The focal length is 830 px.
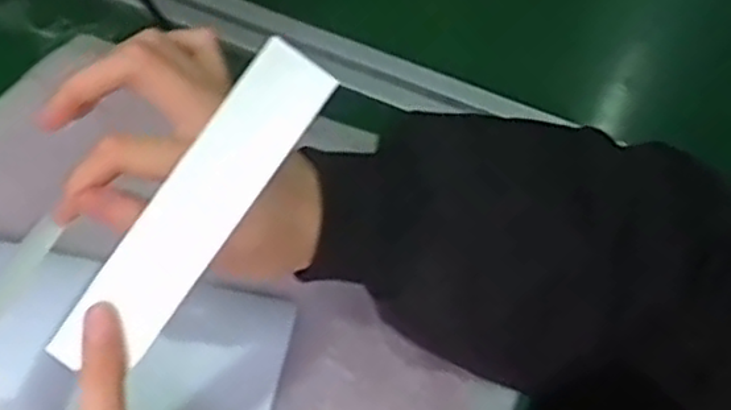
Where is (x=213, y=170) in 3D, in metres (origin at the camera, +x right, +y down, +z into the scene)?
(-0.047, -0.011, 0.254)

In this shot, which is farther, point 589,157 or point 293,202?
point 589,157

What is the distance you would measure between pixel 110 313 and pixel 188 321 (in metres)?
0.14

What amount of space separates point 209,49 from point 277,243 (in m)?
0.09

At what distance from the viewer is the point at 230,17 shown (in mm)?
555

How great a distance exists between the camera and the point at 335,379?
0.38 meters

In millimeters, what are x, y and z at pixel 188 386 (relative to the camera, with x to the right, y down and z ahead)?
(-79, 81, 370)

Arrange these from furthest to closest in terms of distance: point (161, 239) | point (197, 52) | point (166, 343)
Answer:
point (166, 343)
point (197, 52)
point (161, 239)

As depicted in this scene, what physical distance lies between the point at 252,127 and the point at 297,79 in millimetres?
20

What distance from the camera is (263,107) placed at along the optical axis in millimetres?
251

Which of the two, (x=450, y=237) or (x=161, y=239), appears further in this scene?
(x=450, y=237)

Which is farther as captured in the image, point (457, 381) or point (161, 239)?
point (457, 381)

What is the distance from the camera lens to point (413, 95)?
52.1 cm

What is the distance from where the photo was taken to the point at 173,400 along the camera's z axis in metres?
0.37

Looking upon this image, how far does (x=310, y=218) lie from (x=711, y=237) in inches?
7.26

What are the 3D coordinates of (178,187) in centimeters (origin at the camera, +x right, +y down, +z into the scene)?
(-5.7, -0.5, 25.4)

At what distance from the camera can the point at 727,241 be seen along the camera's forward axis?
0.38 meters

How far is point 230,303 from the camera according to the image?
0.40 metres

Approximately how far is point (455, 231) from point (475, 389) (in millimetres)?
82

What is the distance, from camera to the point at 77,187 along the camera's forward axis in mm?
307

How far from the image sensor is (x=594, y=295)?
0.36 meters

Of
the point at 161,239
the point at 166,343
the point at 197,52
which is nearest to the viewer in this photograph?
the point at 161,239

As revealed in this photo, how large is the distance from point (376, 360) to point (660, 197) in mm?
155
